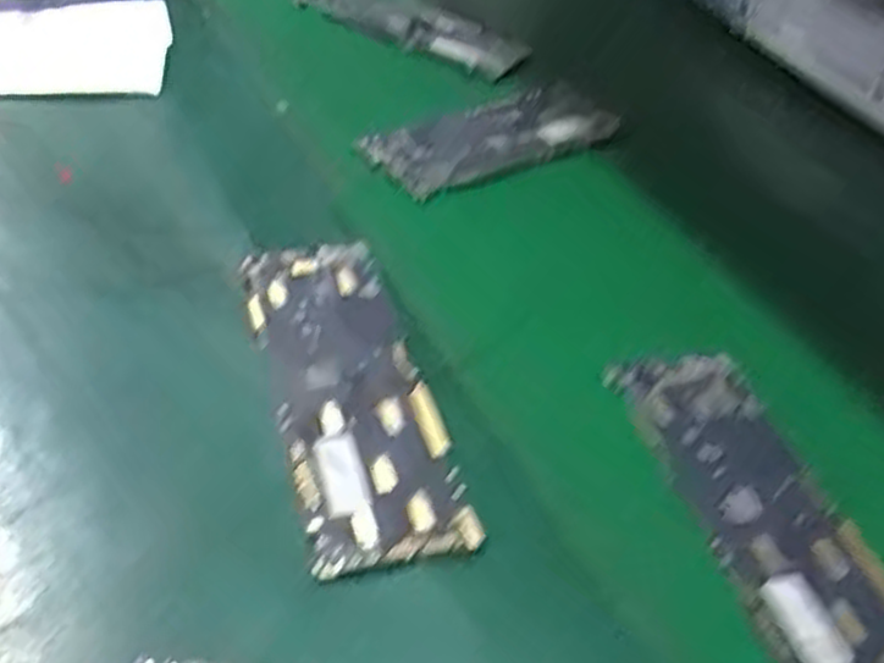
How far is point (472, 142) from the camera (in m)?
0.434
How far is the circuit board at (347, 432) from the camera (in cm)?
29.6
